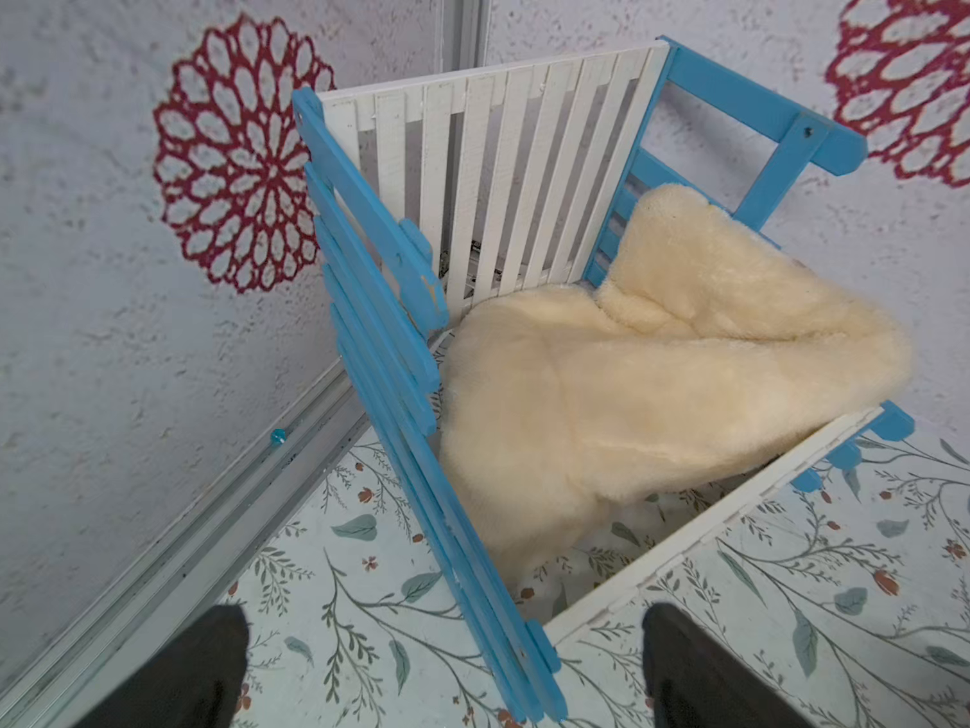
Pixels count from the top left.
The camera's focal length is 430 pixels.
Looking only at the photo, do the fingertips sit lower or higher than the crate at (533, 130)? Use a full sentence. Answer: In the photo, the fingertips appear lower than the crate at (533, 130).
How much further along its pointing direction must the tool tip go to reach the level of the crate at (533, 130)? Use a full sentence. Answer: The forward distance from the fingertips along the gripper's axis to the crate at (533, 130) is 31.2 cm.
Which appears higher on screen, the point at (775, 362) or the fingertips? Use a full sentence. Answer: In the picture, the point at (775, 362) appears higher than the fingertips.
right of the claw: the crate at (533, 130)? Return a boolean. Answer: true
